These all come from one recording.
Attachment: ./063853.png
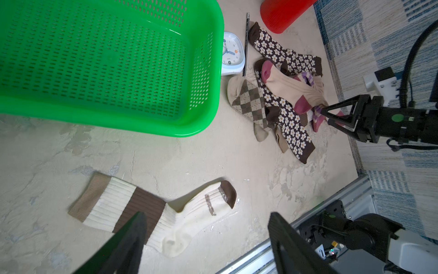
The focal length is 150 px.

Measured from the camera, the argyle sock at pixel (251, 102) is 0.38m away.
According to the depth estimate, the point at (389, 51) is 0.47m from the camera.
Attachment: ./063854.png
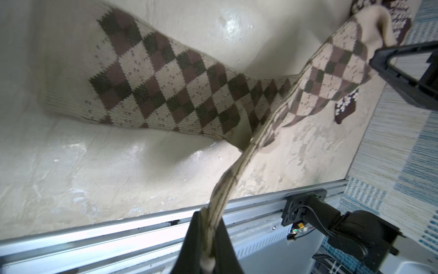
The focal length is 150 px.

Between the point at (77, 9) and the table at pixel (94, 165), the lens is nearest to the point at (77, 9).
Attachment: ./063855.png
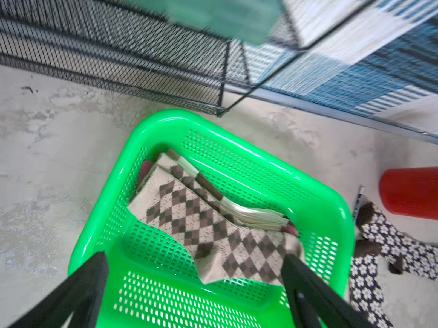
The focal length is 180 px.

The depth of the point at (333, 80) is 0.39m.
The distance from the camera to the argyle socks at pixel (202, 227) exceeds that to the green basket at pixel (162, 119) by 0.06m.
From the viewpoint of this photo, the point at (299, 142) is 0.42m away.
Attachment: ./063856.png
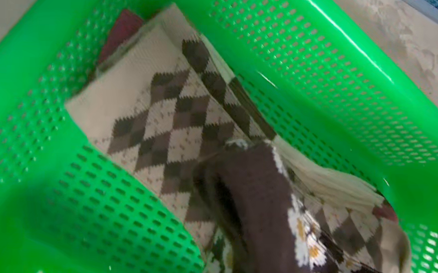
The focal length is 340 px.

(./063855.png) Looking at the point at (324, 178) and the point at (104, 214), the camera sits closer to the point at (104, 214).
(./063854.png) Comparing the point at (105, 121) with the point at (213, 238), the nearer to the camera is the point at (213, 238).
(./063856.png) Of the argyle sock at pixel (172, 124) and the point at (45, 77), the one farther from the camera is the argyle sock at pixel (172, 124).
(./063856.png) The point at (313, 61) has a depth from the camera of 0.26m.
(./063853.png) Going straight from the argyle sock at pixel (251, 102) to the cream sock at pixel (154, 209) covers 0.30m.
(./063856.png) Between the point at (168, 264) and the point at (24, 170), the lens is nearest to the point at (24, 170).
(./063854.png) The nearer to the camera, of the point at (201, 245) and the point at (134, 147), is the point at (201, 245).
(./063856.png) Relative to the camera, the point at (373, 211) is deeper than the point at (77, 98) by 0.09m.
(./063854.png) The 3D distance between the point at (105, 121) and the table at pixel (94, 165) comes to 0.04m.
